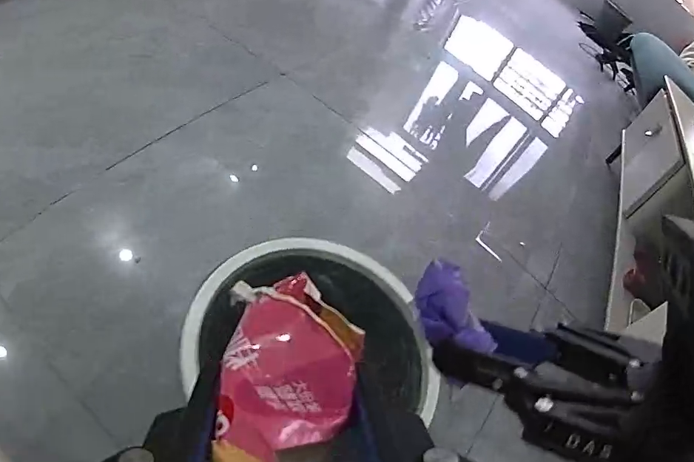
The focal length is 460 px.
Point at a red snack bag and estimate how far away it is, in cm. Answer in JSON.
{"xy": [288, 366], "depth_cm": 10.7}
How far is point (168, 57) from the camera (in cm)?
99.6
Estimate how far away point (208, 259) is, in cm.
73.4
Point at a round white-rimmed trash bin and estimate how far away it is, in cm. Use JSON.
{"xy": [354, 282], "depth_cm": 49.3}
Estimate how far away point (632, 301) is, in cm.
75.6
